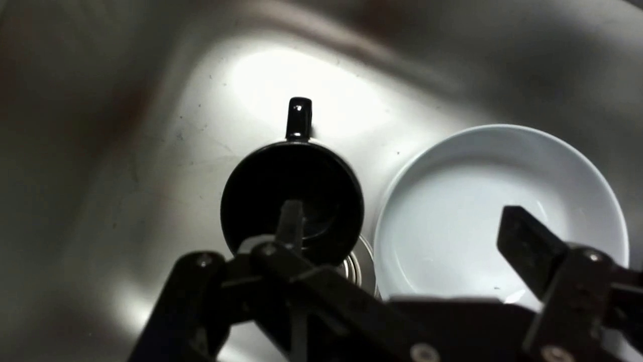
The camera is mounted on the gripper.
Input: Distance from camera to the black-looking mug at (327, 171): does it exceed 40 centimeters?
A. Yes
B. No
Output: B
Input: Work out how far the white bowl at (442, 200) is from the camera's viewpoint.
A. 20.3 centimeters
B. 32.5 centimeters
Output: B
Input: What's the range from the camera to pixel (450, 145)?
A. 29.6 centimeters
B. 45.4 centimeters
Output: A
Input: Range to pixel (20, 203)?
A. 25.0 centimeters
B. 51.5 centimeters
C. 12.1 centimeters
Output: A
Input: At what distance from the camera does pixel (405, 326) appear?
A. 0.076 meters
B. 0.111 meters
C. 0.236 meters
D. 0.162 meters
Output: A
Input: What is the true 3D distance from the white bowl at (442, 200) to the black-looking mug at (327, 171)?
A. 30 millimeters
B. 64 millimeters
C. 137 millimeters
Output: C
